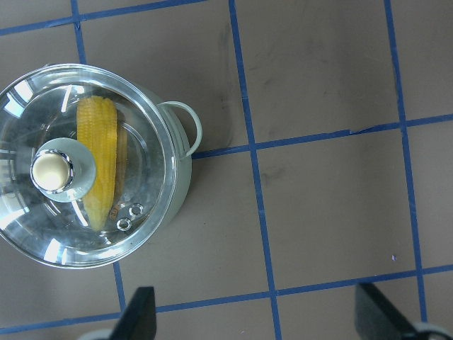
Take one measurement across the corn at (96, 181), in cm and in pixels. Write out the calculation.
Actual size ~ 17.2 cm
Edges: (96, 96), (96, 231)
Size in pixels = 231 - 96 = 135 px
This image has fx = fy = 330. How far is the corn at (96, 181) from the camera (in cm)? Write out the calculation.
Distance = focal length * actual size / size in pixels = 330 * 17.2 / 135 = 42.0 cm
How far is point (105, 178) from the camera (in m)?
0.424
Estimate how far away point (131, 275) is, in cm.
52.8
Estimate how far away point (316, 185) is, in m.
0.515
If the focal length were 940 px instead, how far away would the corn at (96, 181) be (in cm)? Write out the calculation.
Distance = focal length * actual size / size in pixels = 940 * 17.2 / 135 = 119.8 cm
